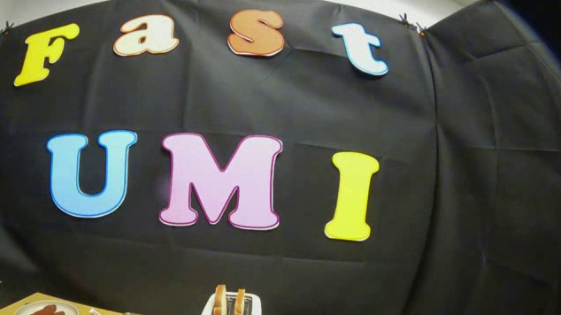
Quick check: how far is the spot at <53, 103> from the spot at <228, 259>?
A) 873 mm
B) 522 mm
A) 873 mm

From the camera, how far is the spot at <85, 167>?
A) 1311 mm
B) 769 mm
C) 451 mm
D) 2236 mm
B) 769 mm

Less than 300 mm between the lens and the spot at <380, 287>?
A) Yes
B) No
B) No

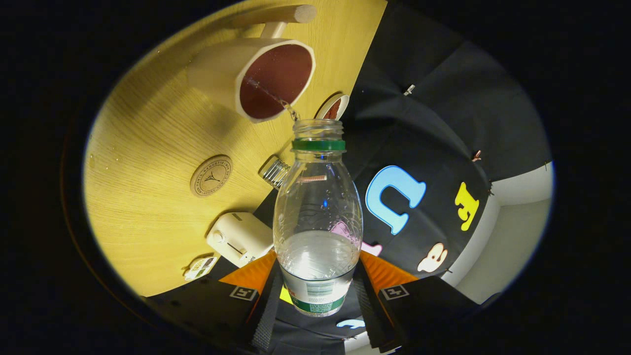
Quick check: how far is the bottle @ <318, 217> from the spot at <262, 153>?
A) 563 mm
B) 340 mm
B) 340 mm

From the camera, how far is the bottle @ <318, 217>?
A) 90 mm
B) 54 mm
A) 90 mm

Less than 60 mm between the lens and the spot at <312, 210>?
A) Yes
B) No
B) No

